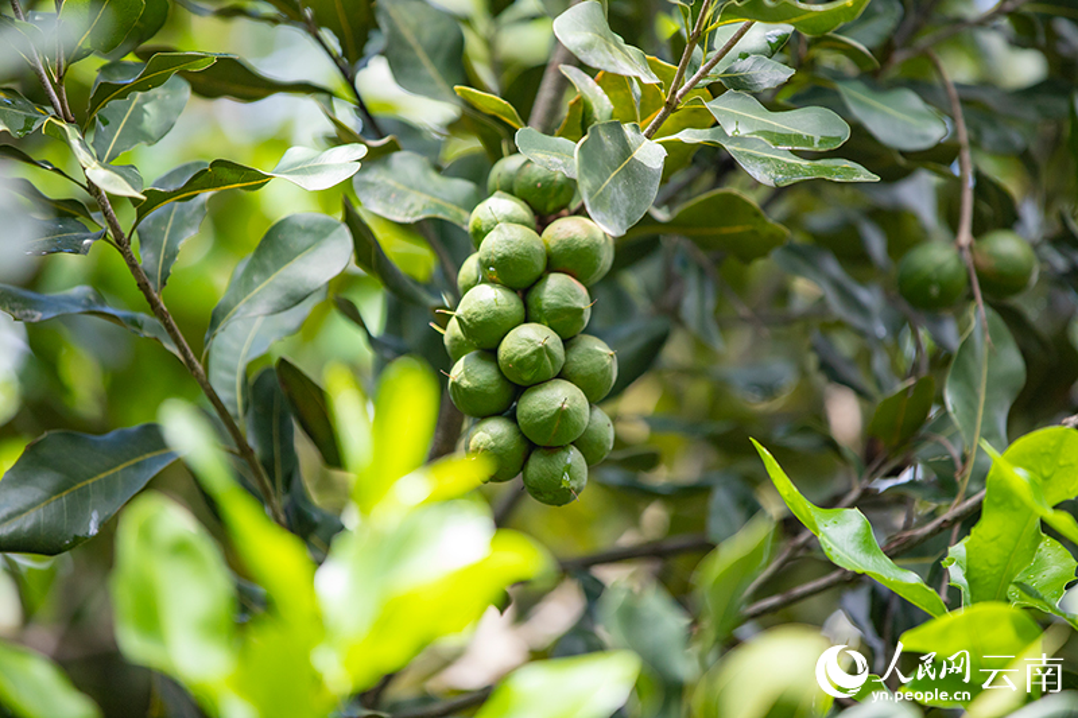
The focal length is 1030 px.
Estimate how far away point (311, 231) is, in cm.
53.5
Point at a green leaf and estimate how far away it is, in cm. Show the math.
Pixel: (776, 159)
Edge pixels: (663, 138), (876, 181)
Apparent size = sqrt((876 - 663)^2 + (181 - 138)^2) = 217 px
True size ≈ 9.5 cm
Depth = focal length * true size / apparent size = 1030 * 9.5 / 217 = 45.1 cm
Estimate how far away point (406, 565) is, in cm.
29.2
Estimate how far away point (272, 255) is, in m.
0.54
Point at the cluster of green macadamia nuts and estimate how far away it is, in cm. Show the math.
Pixel: (531, 336)
Edge pixels: (520, 155), (545, 503)
Apparent size = sqrt((545 - 520)^2 + (503 - 155)^2) = 349 px
True size ≈ 15.5 cm
Depth = focal length * true size / apparent size = 1030 * 15.5 / 349 = 45.7 cm
